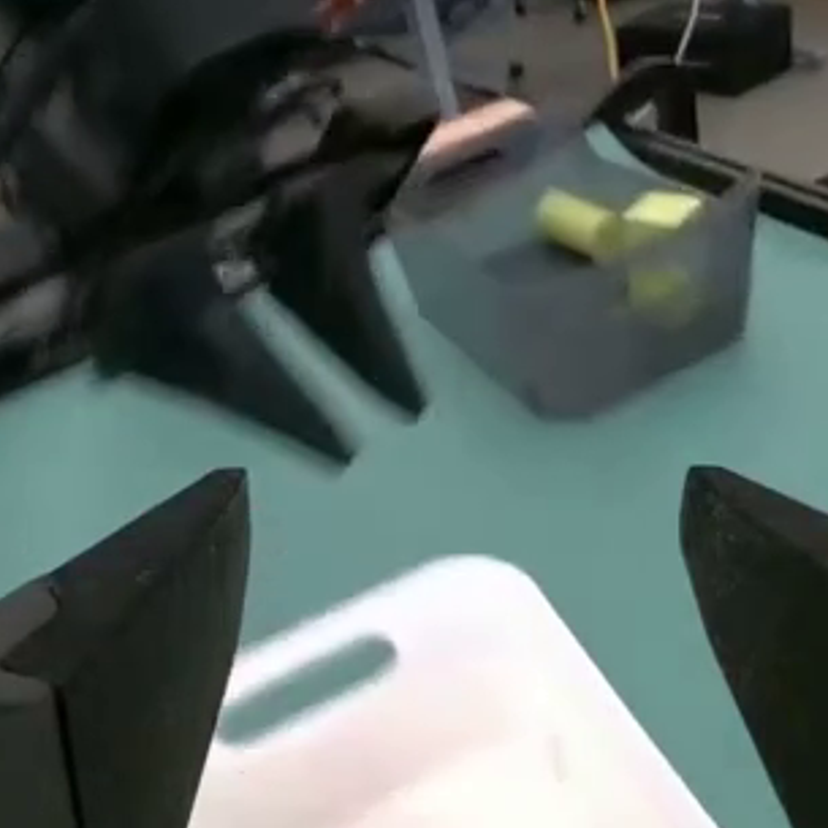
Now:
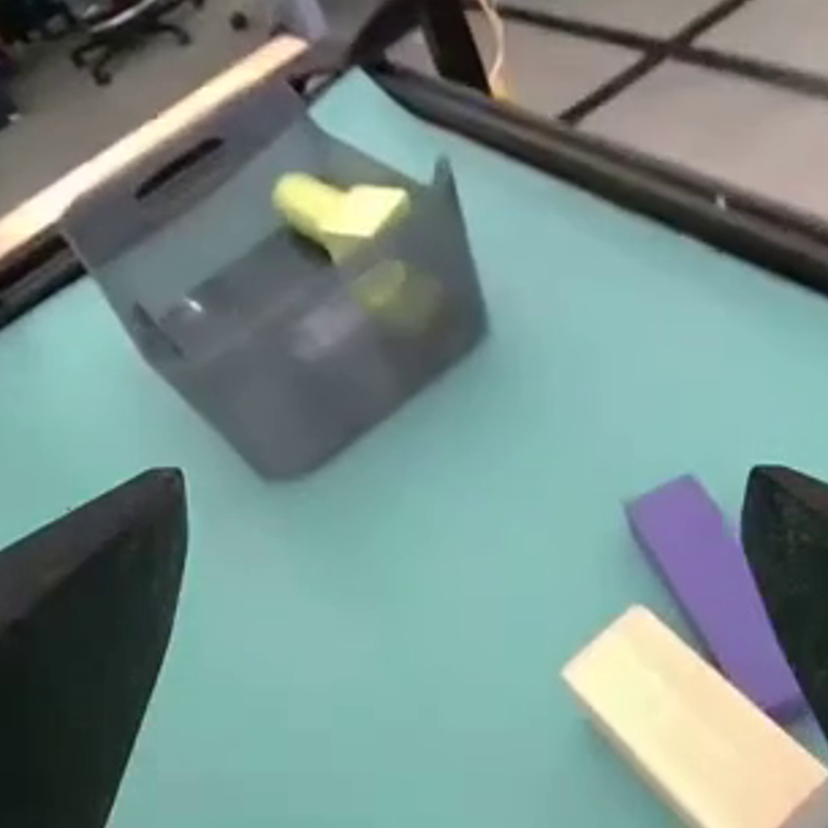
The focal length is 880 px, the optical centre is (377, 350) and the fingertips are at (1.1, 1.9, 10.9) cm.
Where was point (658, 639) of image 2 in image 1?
out of view
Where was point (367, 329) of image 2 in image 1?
[631, 318]
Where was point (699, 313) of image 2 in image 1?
out of view
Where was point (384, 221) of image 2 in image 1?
[684, 217]
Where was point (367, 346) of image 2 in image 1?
[630, 331]
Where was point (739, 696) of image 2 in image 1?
out of view
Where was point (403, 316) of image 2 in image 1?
[672, 308]
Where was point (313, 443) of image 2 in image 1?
[582, 397]
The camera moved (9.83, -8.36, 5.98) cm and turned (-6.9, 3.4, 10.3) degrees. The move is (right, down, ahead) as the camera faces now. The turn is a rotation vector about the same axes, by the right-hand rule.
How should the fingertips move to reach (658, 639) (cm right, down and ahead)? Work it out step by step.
Match in image 1: out of view, so can't triangulate
Depth ≈ 22.8 cm
Right of the camera = (x − centre x) × depth ÷ focal length = (658 − 377) × 22.8 ÷ 880 = 7.3 cm
Down from the camera = (y − centre y) × depth ÷ focal length = (639 − 350) × 22.8 ÷ 880 = 7.5 cm
From the fingertips = (right, down, depth) − fingertips = (7.3, 7.5, 22.8) − (1.1, 1.9, 10.9) = (6.2, 5.6, 11.9) cm
Between the fingers? no
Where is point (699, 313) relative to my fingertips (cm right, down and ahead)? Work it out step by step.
Match in image 1: out of view, so can't triangulate
Depth ≈ 33.7 cm
Right of the camera = (x − centre x) × depth ÷ focal length = (699 − 377) × 33.7 ÷ 880 = 12.3 cm
Down from the camera = (y − centre y) × depth ÷ focal length = (313 − 350) × 33.7 ÷ 880 = -1.4 cm
From the fingertips = (right, down, depth) − fingertips = (12.3, -1.4, 33.7) − (1.1, 1.9, 10.9) = (11.2, -3.3, 22.8) cm
Between the fingers? no
